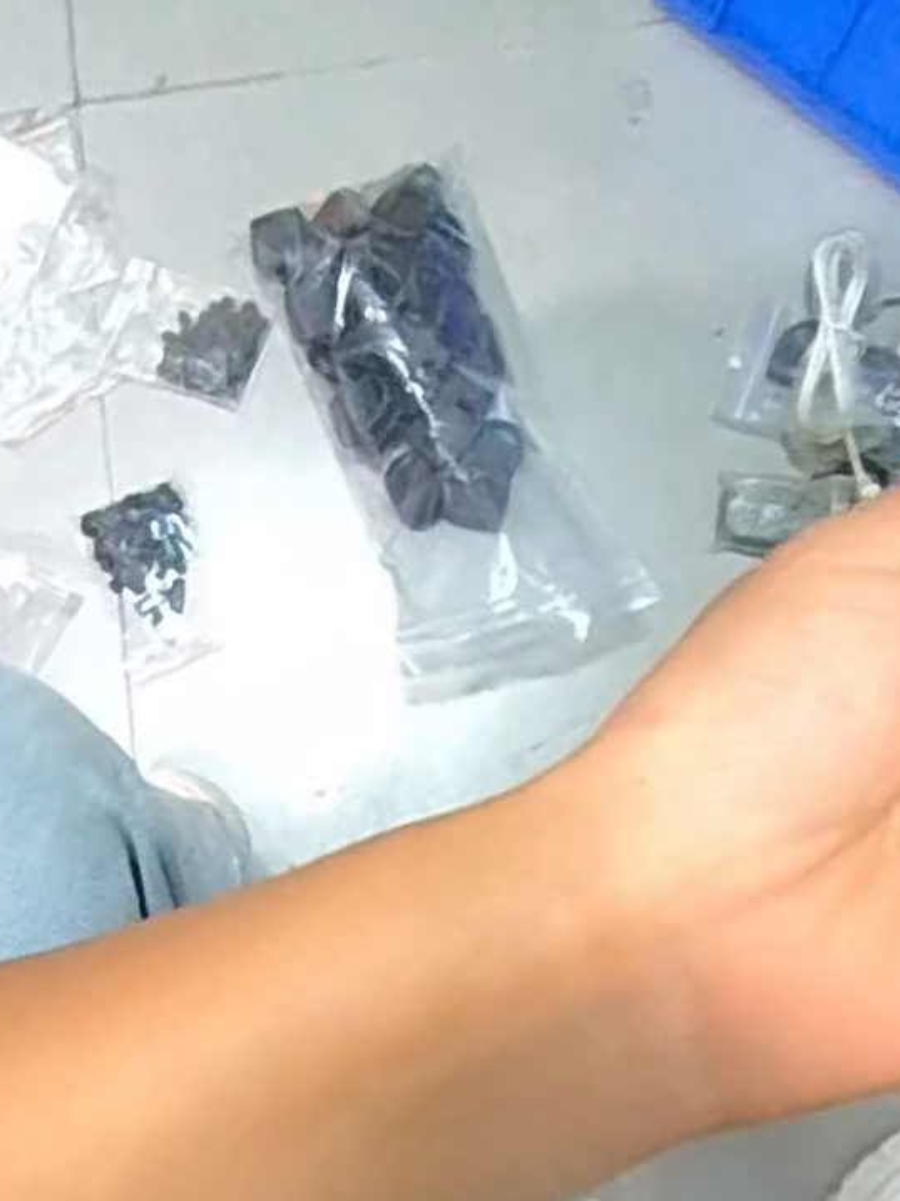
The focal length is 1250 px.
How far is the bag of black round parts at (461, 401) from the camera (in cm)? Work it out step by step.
Endpoints: (364, 183), (540, 678)
Actual size ≈ 28.1 cm
Size in pixels = √((540 − 364)² + (678 − 183)²) = 525 px
Distance = focal length × actual size / size in pixels = 1250 × 28.1 / 525 = 66.9 cm
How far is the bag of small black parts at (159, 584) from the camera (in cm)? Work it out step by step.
Endpoints: (127, 493), (184, 666)
Actual size ≈ 10.0 cm
Size in pixels = √((184 − 127)² + (666 − 493)²) = 182 px
Distance = focal length × actual size / size in pixels = 1250 × 10.0 / 182 = 68.7 cm
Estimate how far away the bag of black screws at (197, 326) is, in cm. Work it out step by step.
Endpoints: (107, 310), (257, 366)
Actual size ≈ 9.1 cm
Size in pixels = √((257 − 107)² + (366 − 310)²) = 160 px
Distance = focal length × actual size / size in pixels = 1250 × 9.1 / 160 = 71.1 cm
